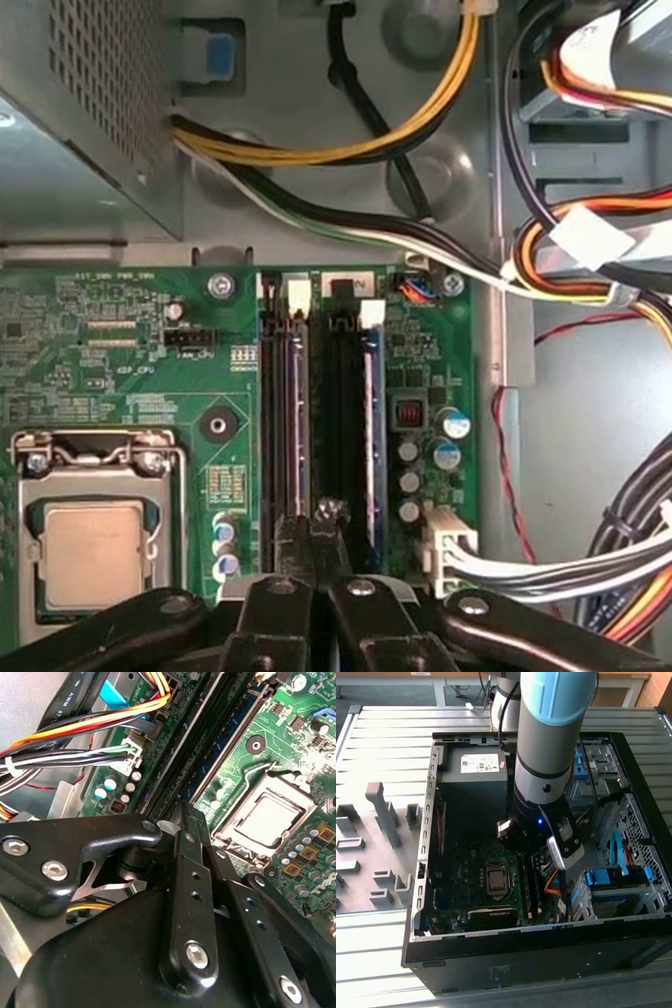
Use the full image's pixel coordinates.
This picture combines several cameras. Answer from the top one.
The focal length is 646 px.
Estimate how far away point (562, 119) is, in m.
0.206
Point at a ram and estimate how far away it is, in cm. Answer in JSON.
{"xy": [372, 408], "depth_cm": 18.3}
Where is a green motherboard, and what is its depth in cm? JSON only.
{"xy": [77, 348], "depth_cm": 20.0}
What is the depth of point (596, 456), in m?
0.216
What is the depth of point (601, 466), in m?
0.215
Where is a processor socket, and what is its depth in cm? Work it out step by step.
Location: (93, 551)
Edge pixels: (18, 538), (187, 530)
Size in the image = √((187 − 18)² + (538 − 530)²) = 169 px
Real size ≈ 5.0 cm
Distance from the camera = focal length × real size / size in the image = 646 × 5.0 / 169 = 19.1 cm
